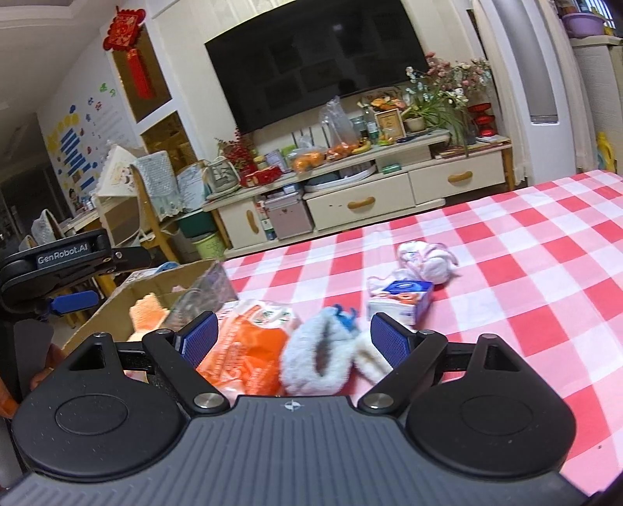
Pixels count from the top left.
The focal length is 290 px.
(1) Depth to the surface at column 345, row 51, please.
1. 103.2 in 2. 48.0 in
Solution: 2.
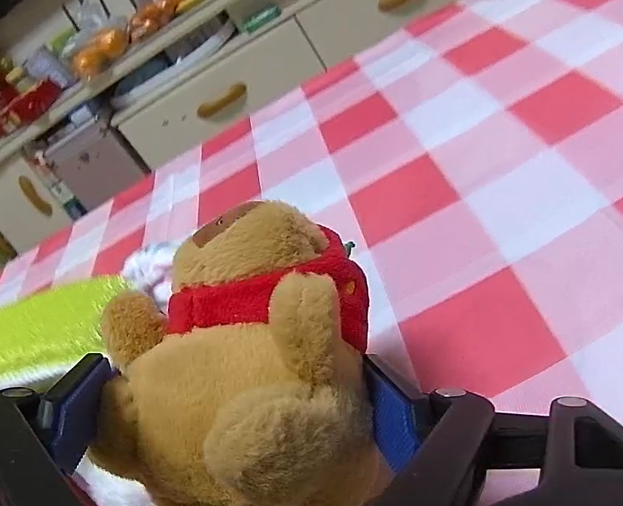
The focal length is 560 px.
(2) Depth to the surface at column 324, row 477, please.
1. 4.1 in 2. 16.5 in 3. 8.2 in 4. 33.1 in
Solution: 1.
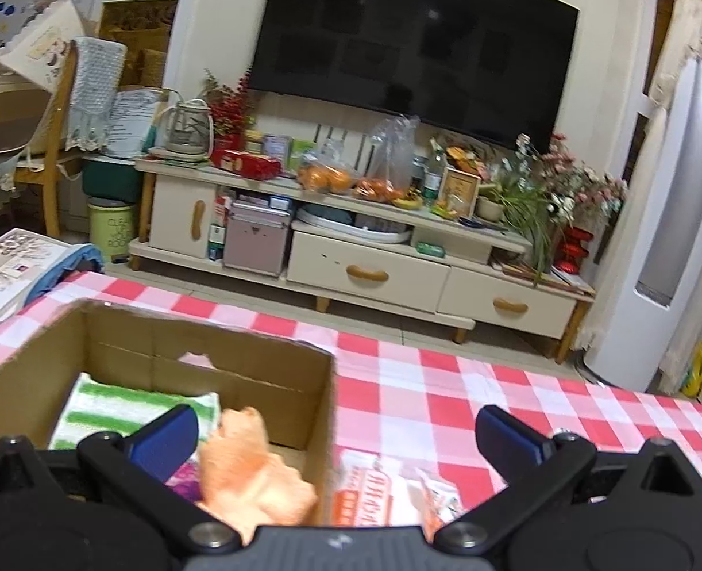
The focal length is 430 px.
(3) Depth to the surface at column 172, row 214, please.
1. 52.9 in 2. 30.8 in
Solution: 1.
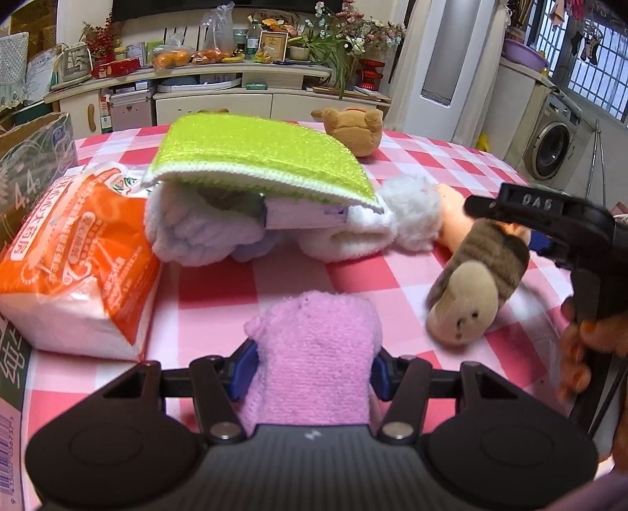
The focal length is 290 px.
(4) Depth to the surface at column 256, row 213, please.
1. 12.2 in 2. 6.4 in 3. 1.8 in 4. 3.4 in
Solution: 2.
